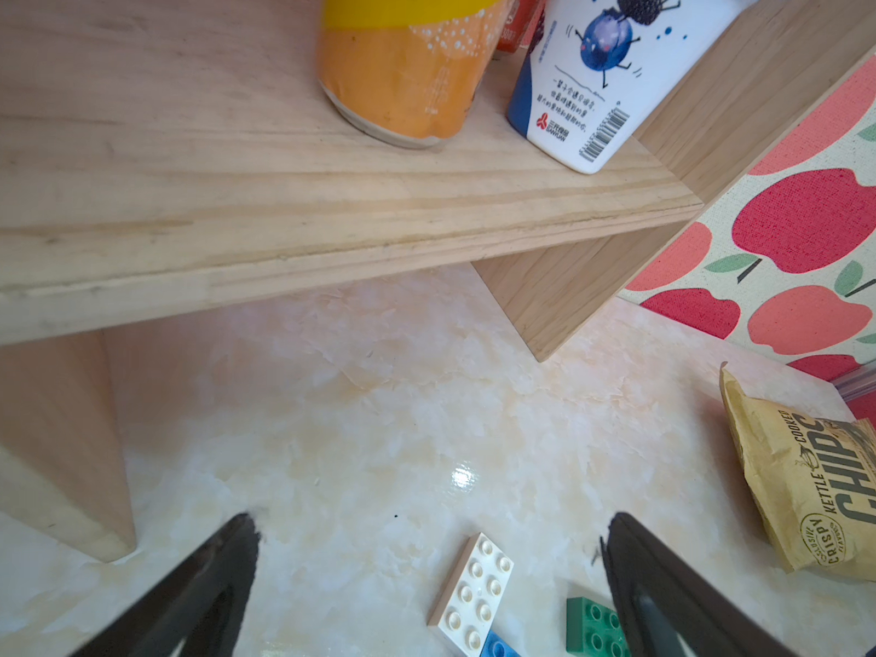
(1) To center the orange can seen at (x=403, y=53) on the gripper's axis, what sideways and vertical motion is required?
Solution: It's 1 centimetre left and 11 centimetres up in the gripper's frame.
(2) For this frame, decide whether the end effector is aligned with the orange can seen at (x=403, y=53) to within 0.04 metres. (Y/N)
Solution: N
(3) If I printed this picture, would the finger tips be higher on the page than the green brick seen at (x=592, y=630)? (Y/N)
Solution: Y.
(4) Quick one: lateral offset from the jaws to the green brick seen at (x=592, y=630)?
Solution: Just about 11 centimetres right.
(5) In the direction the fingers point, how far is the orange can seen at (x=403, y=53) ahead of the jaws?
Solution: It's 8 centimetres.
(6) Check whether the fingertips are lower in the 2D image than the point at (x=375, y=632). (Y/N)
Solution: N.
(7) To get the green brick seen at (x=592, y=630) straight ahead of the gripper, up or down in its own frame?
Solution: Move down.
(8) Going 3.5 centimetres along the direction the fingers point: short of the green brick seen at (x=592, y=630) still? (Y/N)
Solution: Y
